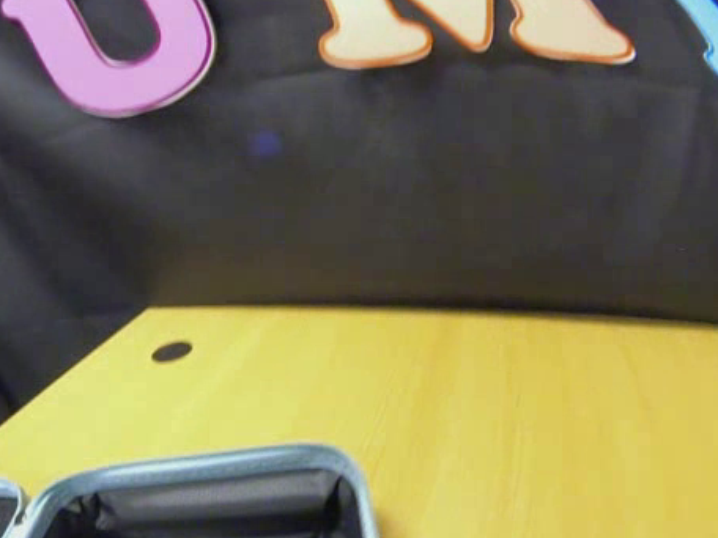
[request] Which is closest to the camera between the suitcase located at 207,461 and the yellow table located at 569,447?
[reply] suitcase
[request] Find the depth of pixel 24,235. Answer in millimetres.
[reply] 738
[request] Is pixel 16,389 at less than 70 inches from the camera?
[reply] yes
